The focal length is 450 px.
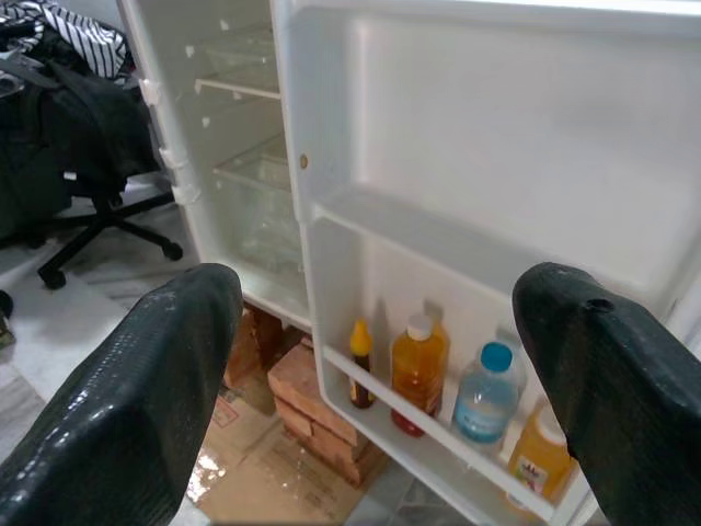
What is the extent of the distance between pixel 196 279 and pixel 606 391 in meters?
0.074

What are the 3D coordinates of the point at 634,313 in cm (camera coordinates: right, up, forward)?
(4.5, -0.8, 7.1)

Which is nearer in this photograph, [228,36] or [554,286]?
[554,286]

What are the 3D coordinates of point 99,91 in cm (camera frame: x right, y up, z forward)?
(-63.9, 42.5, 112.1)

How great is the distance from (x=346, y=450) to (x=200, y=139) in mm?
635

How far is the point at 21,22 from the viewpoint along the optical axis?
3.991 ft

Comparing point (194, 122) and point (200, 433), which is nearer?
point (200, 433)

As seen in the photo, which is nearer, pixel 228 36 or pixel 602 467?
pixel 602 467

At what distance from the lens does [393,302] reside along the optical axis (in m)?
0.579

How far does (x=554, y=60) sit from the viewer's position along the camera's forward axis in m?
0.305

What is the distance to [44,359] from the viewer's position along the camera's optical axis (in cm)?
111.4

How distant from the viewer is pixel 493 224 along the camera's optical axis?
40.2cm

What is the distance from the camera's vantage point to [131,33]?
2.304ft

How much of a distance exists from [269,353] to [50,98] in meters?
0.797

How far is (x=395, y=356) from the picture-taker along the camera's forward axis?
1.789ft

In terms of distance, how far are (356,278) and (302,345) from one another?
0.340 metres

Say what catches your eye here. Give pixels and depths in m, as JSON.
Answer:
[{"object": "blue cap", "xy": [496, 357], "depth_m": 0.447}, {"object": "orange juice bottle", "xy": [417, 359], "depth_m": 0.526}, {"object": "yellow cap", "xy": [360, 341], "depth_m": 0.585}]

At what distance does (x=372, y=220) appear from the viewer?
1.462ft
